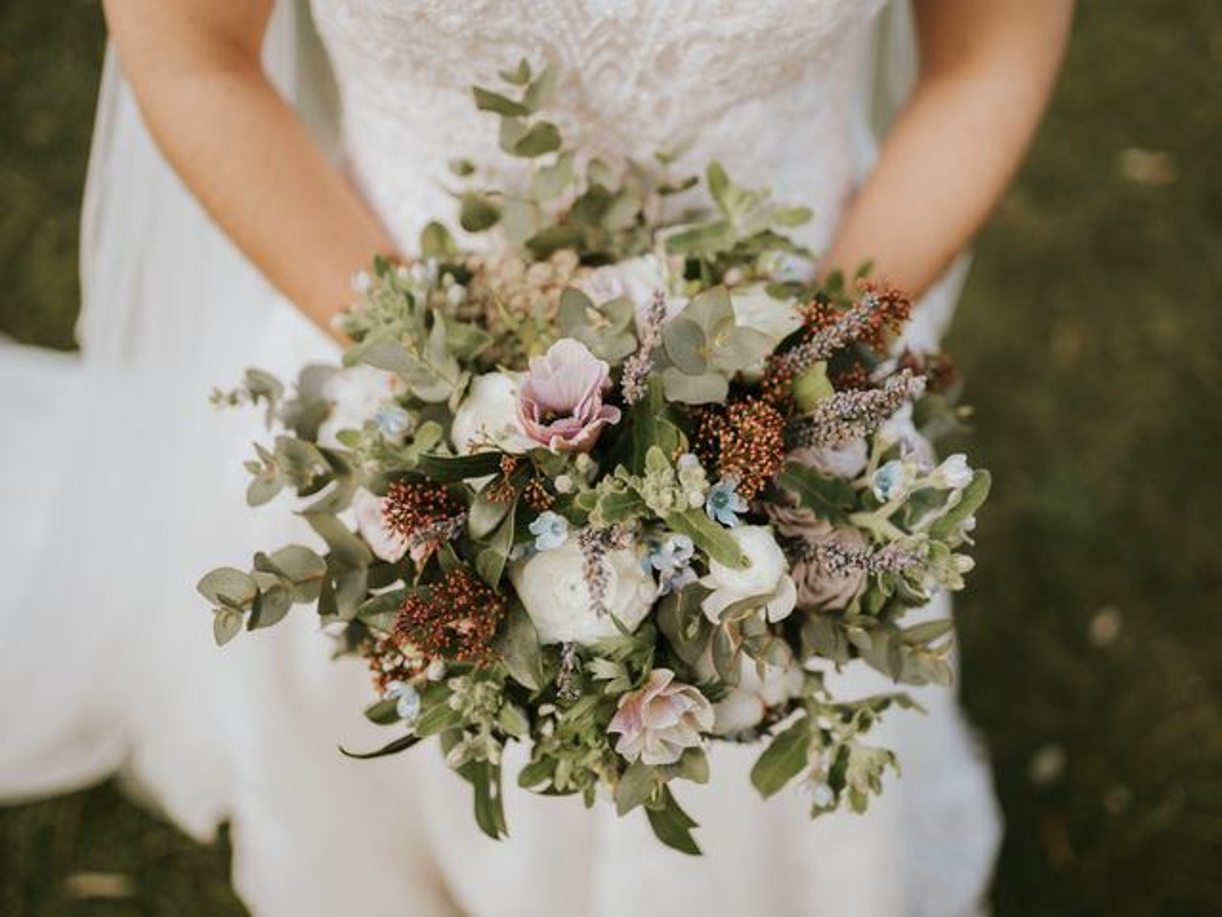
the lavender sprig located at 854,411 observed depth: 0.756 meters
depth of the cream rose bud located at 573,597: 0.739 meters
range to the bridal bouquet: 0.734 meters
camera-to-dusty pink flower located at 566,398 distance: 0.735 meters
